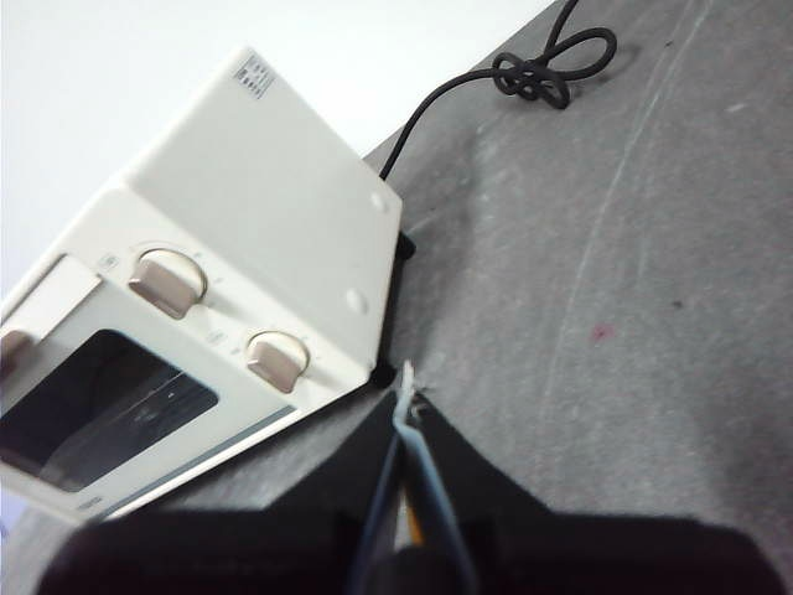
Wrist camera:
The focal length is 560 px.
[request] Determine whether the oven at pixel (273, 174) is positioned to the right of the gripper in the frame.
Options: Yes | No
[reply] No
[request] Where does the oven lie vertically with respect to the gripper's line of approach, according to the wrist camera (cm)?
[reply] up 1.6 cm
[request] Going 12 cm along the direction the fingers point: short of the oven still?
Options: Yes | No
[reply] Yes
